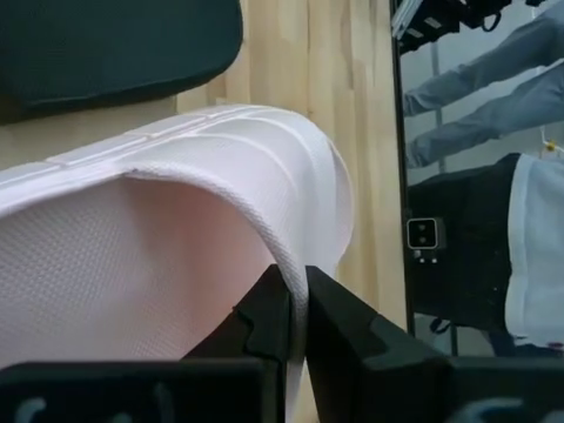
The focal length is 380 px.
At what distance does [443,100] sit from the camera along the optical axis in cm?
192.4

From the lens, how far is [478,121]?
1.777 m

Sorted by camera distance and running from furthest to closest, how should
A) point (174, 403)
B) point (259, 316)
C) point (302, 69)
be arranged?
1. point (302, 69)
2. point (259, 316)
3. point (174, 403)

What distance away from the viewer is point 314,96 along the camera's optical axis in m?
0.490

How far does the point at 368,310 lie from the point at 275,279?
26 mm

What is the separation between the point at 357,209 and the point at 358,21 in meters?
0.278

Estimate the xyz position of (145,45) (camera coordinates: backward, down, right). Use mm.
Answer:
(-161, -72, -59)

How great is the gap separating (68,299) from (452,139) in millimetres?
1986

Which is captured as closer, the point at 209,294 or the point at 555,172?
the point at 209,294

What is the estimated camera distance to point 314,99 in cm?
49.0

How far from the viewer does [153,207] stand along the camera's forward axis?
0.140 meters

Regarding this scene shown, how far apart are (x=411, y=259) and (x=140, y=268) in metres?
0.500

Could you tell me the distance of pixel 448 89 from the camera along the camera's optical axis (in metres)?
1.875

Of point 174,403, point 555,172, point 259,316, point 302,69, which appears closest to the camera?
point 174,403

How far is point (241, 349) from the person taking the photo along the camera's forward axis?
6.0 centimetres

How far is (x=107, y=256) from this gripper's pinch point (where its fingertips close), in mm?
74

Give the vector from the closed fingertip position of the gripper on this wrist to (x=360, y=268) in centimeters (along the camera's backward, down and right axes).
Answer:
(-40.8, 5.7, 10.1)

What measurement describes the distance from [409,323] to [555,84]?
1421 mm

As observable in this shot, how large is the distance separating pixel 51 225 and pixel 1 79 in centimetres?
4.9

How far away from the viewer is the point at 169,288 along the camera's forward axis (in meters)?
0.151

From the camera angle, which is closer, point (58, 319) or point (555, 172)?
point (58, 319)

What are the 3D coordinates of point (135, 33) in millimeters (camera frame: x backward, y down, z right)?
(-158, -76, -62)

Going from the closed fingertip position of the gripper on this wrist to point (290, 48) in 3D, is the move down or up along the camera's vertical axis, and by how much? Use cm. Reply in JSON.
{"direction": "up", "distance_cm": 22.1}

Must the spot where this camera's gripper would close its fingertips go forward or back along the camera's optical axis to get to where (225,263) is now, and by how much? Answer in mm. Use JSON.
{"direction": "forward", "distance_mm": 36}

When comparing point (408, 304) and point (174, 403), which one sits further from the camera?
point (408, 304)

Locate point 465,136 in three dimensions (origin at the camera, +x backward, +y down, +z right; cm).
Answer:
(-183.4, -34.8, 85.6)

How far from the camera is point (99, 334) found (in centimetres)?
14.2
